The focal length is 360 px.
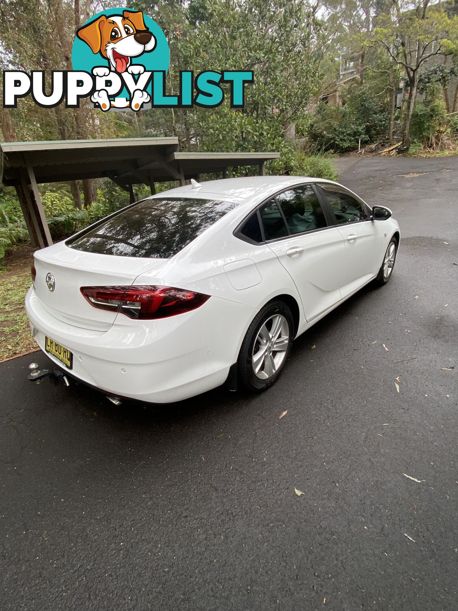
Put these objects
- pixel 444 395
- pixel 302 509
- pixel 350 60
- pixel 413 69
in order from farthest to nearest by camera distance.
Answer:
pixel 350 60 > pixel 413 69 > pixel 444 395 > pixel 302 509

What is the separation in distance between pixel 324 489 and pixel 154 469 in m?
1.00

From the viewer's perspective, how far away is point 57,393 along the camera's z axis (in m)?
2.91

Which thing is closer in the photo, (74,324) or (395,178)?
(74,324)

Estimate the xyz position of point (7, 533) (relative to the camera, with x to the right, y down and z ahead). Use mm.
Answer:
(-1135, 1169, 1848)

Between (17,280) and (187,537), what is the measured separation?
18.8 ft

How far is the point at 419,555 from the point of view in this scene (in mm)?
1669

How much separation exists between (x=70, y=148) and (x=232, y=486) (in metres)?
5.35

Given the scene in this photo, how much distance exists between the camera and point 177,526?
185 centimetres

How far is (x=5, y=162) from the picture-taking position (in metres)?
6.14

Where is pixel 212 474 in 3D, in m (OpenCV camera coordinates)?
(-0.10, 1.00, 2.14)

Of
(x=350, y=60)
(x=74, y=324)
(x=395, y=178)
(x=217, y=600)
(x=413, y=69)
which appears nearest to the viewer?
(x=217, y=600)

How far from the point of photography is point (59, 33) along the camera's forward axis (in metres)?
11.8

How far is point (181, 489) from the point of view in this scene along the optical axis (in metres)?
2.06

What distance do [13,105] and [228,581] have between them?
11993 millimetres

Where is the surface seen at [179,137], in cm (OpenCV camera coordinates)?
(-232, -790, 1692)

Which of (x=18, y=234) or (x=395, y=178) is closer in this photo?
(x=18, y=234)

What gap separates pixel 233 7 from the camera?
10258mm

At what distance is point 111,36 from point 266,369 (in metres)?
13.2

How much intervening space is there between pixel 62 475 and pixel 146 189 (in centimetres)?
1147

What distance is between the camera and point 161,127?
18656 millimetres

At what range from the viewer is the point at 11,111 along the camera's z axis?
11.0 meters

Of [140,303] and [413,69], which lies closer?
[140,303]
